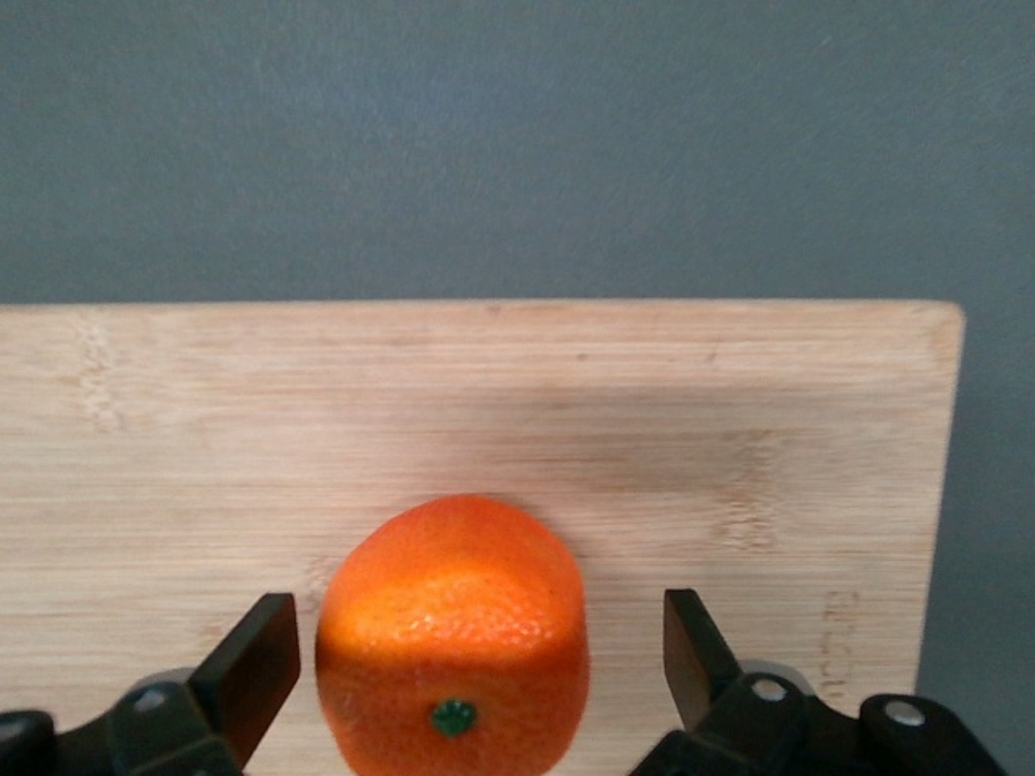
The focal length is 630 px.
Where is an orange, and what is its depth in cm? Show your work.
Location: (453, 636)
Endpoints: (317, 635), (586, 635)
Apparent size = 586 - 317 = 269 px
Real size ≈ 6.0 cm
Distance from the camera = focal length × real size / apparent size = 630 × 6.0 / 269 = 14.1 cm
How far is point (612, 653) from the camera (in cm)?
18.9
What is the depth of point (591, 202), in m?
0.177
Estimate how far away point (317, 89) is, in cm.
17.2
